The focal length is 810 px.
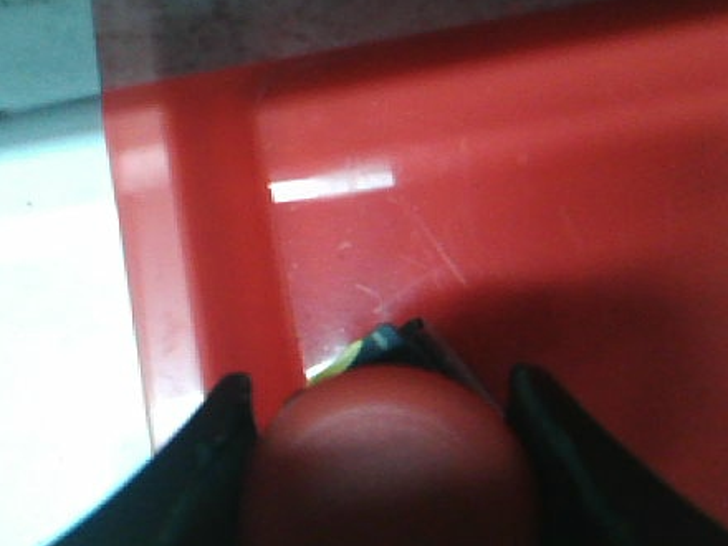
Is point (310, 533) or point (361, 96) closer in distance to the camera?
point (310, 533)

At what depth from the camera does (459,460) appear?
95 millimetres

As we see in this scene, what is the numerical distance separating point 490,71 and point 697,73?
0.149ft

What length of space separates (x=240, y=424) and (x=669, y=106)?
0.127 m

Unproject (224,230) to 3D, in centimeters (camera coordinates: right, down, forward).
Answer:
(-3.0, -0.9, 17.4)

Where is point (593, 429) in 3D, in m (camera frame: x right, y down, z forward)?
(0.026, 0.018, 0.095)

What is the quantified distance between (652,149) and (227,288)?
3.86 inches

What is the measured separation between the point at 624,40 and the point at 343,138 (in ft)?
0.219

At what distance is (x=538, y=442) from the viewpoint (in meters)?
0.097

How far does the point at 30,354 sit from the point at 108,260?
2.8 centimetres

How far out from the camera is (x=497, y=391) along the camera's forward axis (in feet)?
0.592

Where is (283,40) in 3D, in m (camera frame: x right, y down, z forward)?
(-0.015, -0.042, 0.145)

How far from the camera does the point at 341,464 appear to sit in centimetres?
9.5

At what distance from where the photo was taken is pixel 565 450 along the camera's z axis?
0.091m

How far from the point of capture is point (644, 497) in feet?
0.268

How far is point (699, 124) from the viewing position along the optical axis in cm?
17.8

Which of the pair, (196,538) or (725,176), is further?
(725,176)

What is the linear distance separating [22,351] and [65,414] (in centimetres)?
1.8

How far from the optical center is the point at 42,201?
194mm

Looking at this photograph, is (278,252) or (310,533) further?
(278,252)

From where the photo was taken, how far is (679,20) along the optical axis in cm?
17.6
